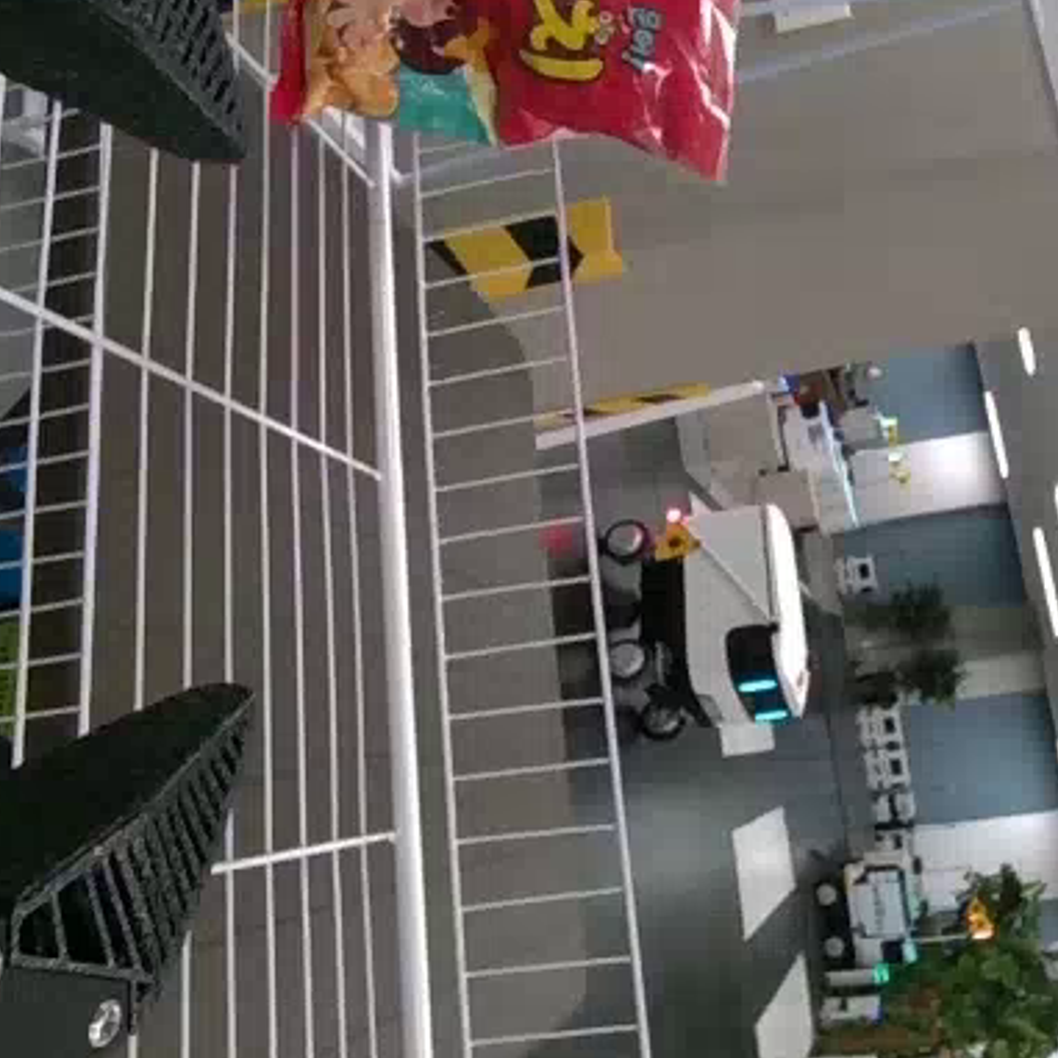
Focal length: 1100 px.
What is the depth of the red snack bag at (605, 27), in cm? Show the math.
Real size ≈ 11.4 cm
Edge pixels: (492, 27), (734, 27)
Size in the image = 734 - 492 = 242 px
Depth = focal length × real size / size in the image = 1100 × 11.4 / 242 = 51.8 cm
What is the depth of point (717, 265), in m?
1.800
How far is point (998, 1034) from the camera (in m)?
7.278
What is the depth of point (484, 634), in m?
1.077
